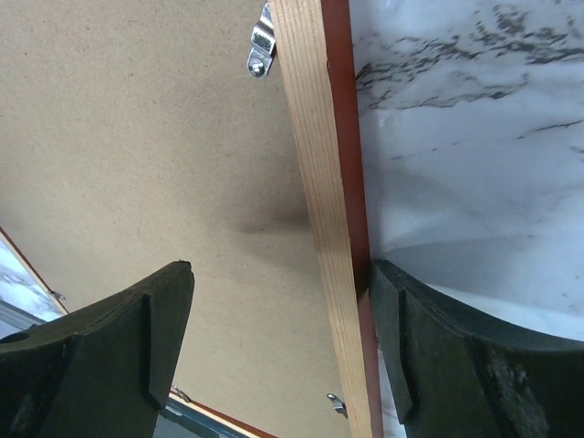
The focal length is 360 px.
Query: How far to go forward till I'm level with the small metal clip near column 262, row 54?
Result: Roughly 0.031 meters.
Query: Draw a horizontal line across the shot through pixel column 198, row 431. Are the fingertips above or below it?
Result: Above.
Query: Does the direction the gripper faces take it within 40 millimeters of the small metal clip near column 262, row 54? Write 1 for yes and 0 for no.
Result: 0
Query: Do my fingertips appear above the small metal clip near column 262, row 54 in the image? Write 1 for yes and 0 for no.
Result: 0.
